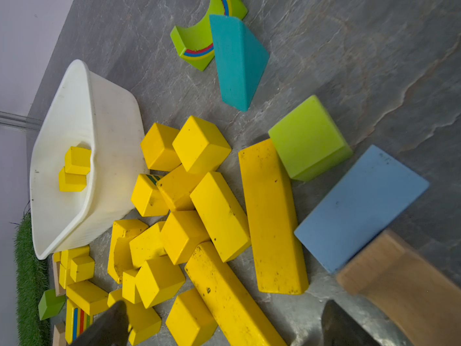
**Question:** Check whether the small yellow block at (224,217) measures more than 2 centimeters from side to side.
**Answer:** yes

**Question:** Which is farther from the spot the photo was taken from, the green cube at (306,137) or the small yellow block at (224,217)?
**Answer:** the small yellow block

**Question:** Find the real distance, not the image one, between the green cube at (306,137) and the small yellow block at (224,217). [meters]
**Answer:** 0.079 meters

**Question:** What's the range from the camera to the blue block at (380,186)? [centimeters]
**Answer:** 10.5 centimeters

